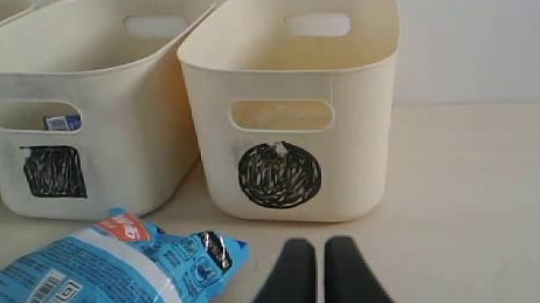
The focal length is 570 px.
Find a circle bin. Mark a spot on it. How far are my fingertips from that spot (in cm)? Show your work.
Where the fingertips would meet: pixel (320, 276), depth ~ 12.0 cm
Circle bin: pixel (305, 162), depth ~ 45.3 cm
Ahead = object depth - fingertip depth = 45.3 - 12.0 = 33.3 cm
Right of the fingertips ~ -1.3 cm
Down from the fingertips ~ -0.1 cm
Total distance = sqrt(ahead**2 + right**2 + down**2) = sqrt(33.3**2 + (-1.3)**2 + (-0.1)**2) = 33.3 cm
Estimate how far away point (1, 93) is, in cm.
44.1
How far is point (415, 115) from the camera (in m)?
0.674
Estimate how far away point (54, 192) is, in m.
0.483
